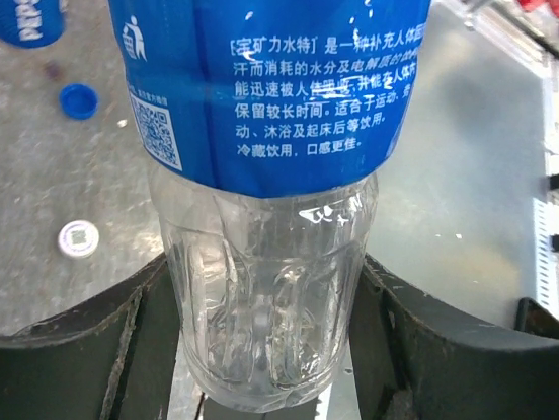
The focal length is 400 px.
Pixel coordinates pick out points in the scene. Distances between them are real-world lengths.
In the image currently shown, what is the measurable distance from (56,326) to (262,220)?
46mm

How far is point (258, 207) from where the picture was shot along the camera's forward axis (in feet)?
0.281

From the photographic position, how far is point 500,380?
0.051 metres

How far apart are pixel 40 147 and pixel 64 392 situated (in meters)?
0.331

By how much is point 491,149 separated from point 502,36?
0.281 meters

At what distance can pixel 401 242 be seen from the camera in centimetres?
49.7

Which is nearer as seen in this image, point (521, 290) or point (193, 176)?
point (193, 176)

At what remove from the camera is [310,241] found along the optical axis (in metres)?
0.094

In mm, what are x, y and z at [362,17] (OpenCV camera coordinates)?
(13, -30, 61)

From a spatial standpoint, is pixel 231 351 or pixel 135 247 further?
pixel 135 247

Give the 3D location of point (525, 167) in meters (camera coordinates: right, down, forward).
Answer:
(0.416, -0.071, 0.675)

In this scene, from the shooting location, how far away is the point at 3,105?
0.325 m

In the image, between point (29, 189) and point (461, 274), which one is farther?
point (461, 274)

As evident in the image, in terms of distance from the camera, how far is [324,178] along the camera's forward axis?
7.7 centimetres

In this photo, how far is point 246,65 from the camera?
62mm

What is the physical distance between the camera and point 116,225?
0.346 m

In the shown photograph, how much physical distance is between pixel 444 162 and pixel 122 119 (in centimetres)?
43.8

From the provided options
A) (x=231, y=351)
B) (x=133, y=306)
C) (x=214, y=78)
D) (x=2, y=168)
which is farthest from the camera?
(x=2, y=168)

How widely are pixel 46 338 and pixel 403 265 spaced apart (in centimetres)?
46.5

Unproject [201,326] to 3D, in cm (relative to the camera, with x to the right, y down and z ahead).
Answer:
(-2.3, 3.4, 11.7)

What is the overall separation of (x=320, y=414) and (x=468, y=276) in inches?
11.09

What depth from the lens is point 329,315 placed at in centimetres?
11.6

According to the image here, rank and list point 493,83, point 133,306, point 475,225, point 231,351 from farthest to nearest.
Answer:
point 493,83
point 475,225
point 231,351
point 133,306
